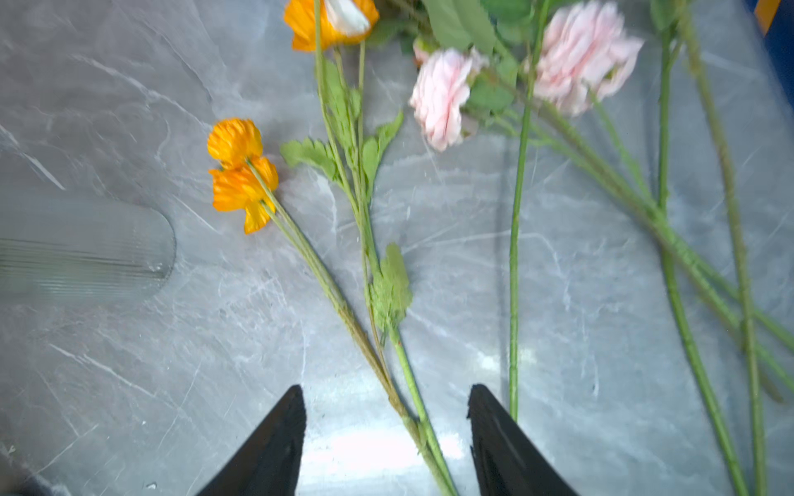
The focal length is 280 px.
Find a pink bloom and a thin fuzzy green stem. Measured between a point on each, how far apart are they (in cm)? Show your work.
Pink bloom: at (588, 54), depth ≈ 20.1 cm
Thin fuzzy green stem: at (668, 264), depth ≈ 21.3 cm
Offset in the image plane ≈ 15.9 cm
Depth offset = 21.3 − 20.1 = 1.2 cm
Total distance = √(offset in the image plane² + depth offset²) = √(15.9² + 1.2²) = 15.9 cm
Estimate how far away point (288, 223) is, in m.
0.253
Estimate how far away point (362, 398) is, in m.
0.227
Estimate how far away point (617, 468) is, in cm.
20.0
